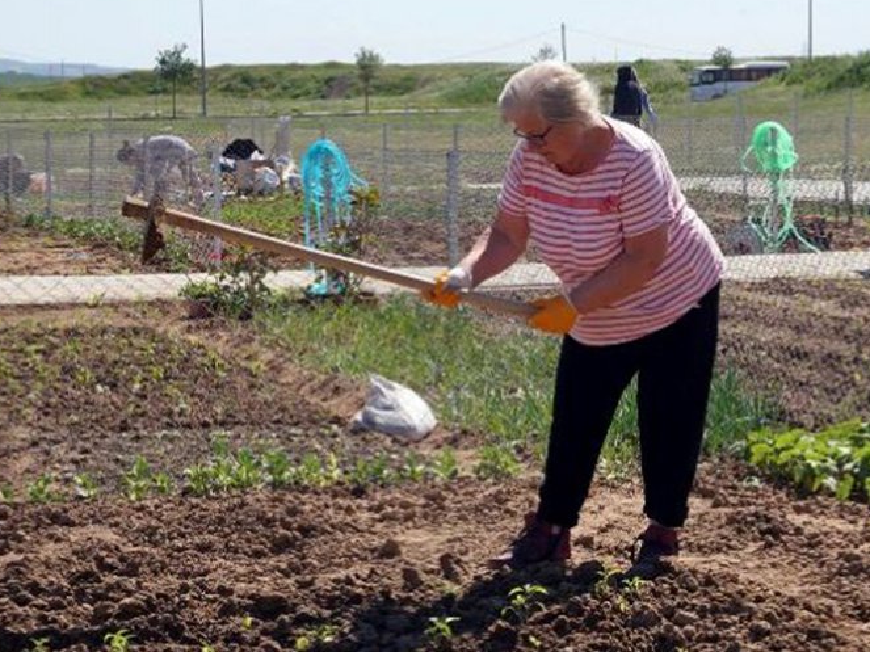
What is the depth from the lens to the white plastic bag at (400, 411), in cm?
857.8
